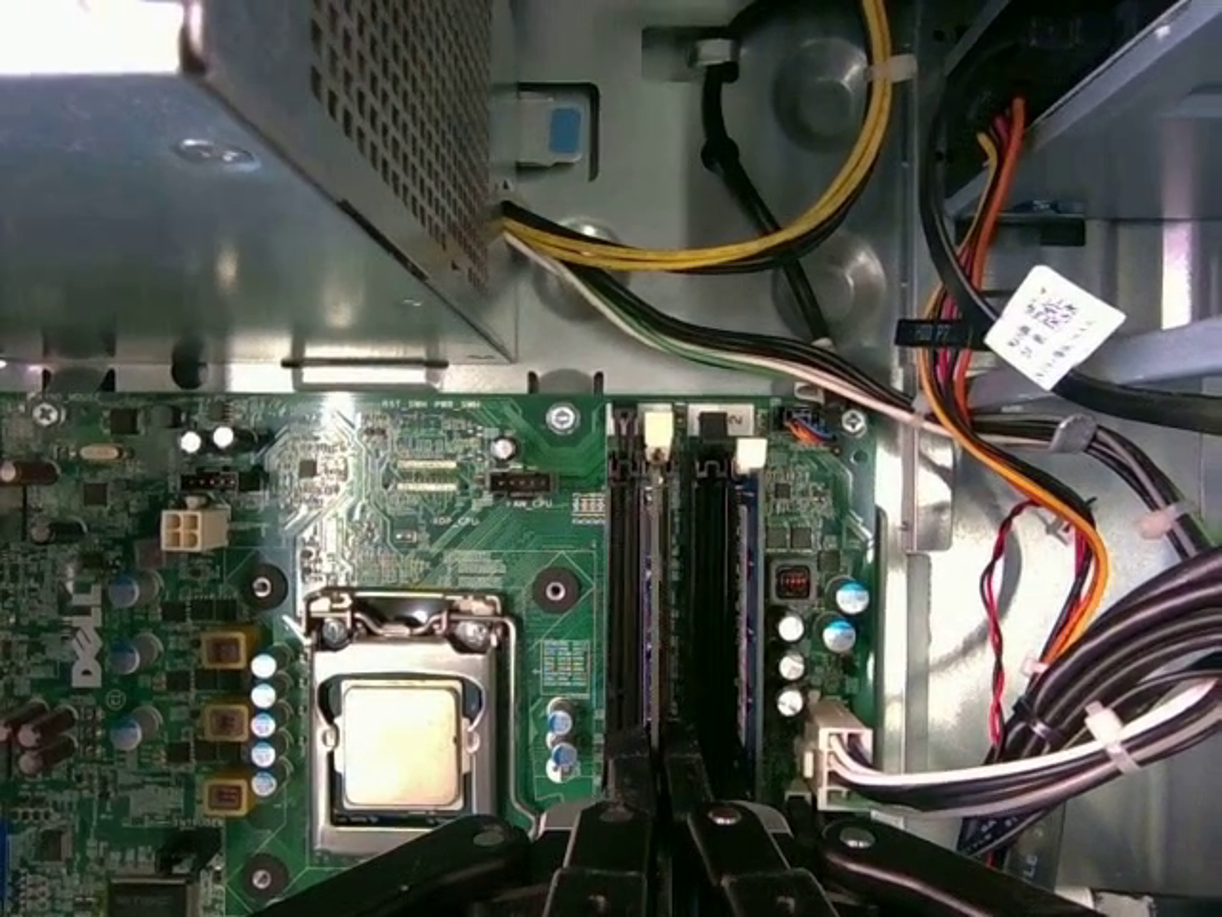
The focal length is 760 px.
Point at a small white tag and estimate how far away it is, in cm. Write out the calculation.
Location: (1051, 325)
Edge pixels: (1010, 302), (1088, 354)
Span in pixels = √((1088 − 1010)² + (354 − 302)²) = 94 px
Actual span ≈ 1.3 cm
Depth = focal length × actual span ÷ span in pixels = 760 × 1.3 ÷ 94 = 10.5 cm
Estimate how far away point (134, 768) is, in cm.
19.2
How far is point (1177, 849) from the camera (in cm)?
20.3
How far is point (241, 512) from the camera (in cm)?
19.2
